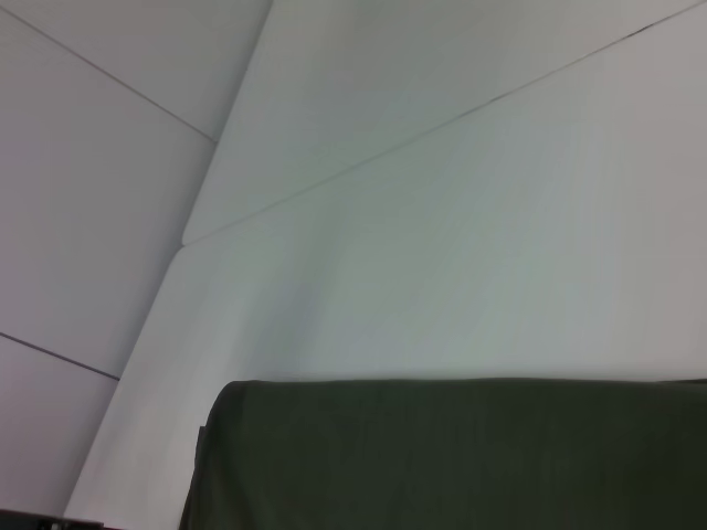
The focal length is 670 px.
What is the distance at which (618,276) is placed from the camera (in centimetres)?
34.1

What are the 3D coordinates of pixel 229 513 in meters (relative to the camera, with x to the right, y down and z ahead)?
(-0.097, 0.184, 0.502)

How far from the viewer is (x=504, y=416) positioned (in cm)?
35.0

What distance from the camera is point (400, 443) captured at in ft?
1.321

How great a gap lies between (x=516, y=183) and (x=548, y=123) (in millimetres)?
46

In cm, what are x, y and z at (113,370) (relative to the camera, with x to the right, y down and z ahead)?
(-33.8, 14.1, 92.2)

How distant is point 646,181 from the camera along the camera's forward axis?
0.355 meters

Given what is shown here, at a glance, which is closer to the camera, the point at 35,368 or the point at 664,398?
the point at 664,398

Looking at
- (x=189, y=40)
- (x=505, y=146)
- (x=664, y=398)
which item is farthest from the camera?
(x=189, y=40)

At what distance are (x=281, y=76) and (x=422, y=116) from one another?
420mm

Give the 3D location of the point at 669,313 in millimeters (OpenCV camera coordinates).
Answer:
(142, 21, 309)

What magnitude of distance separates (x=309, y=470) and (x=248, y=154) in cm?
54.7

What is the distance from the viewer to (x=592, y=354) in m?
0.330

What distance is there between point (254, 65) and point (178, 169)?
8.15 inches

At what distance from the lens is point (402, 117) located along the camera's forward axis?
601mm

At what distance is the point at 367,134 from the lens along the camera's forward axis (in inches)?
25.33

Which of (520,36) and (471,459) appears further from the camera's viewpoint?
(520,36)

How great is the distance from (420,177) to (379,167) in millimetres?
70

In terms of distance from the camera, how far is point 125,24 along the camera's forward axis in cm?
101.0

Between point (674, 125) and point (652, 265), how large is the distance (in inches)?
3.31

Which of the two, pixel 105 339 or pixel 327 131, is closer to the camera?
pixel 327 131

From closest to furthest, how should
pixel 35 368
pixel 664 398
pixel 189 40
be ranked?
pixel 664 398 < pixel 35 368 < pixel 189 40

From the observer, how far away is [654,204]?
344 millimetres
